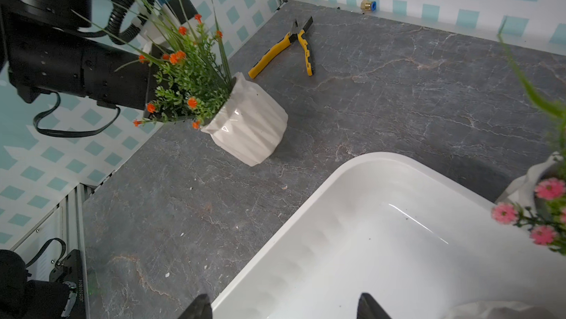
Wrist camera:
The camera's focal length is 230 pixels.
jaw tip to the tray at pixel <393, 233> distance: 19.1 centimetres
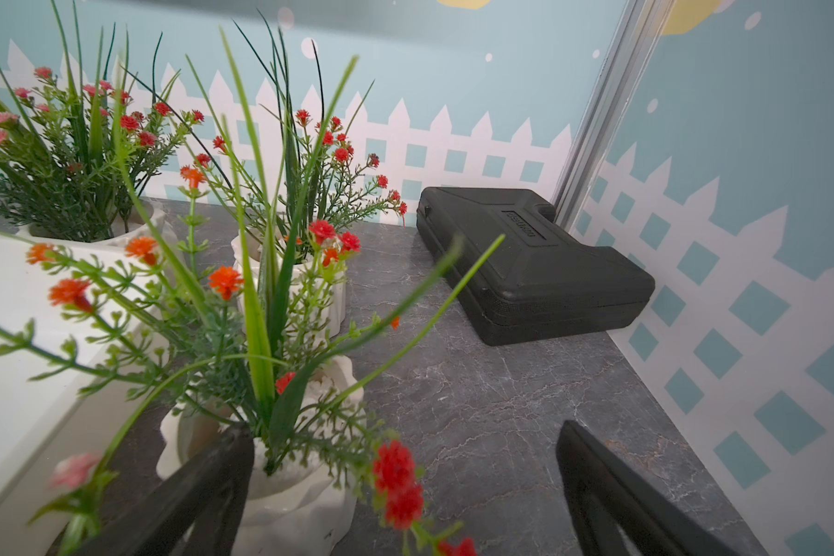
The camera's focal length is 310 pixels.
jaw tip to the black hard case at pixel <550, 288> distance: 22.5 centimetres
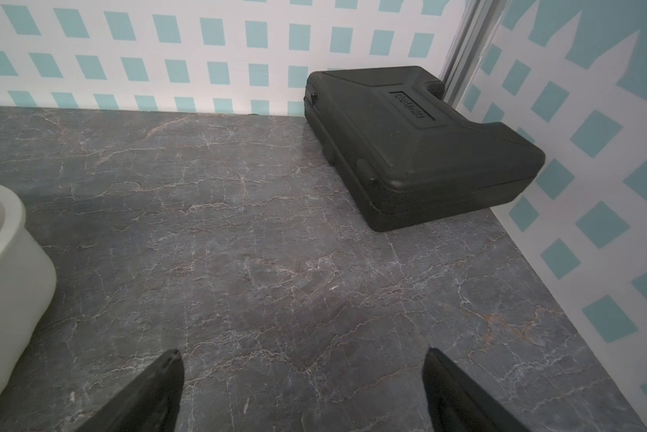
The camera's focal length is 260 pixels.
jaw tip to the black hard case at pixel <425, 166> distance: 19.5 centimetres
